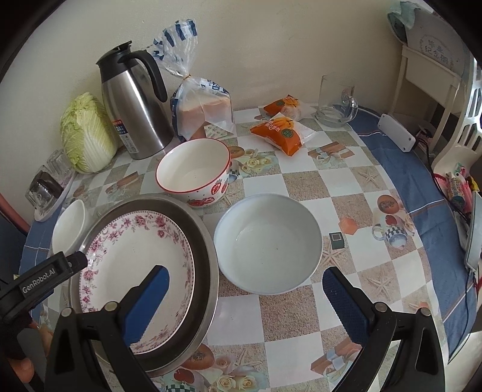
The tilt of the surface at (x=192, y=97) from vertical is 51 degrees.
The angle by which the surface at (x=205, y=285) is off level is 13 degrees.
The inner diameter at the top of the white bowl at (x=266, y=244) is 4.1 inches.
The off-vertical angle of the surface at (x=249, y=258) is 68 degrees.
